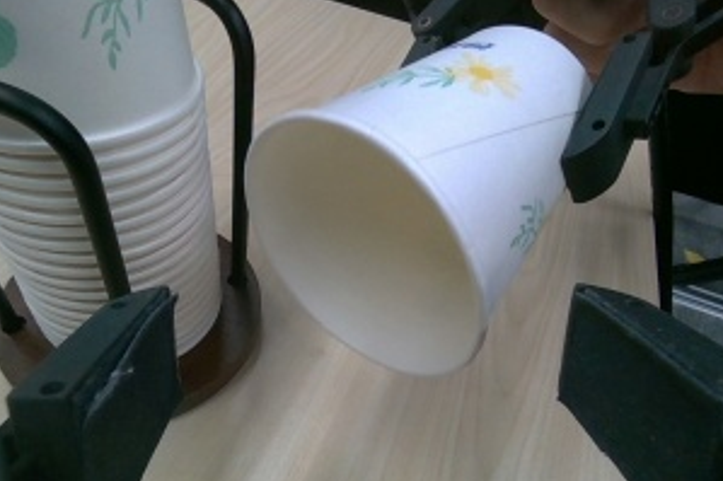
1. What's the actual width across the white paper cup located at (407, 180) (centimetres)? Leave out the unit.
6.0
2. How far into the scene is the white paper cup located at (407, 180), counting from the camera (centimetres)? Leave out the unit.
9.7
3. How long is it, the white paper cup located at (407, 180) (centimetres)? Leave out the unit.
8.8
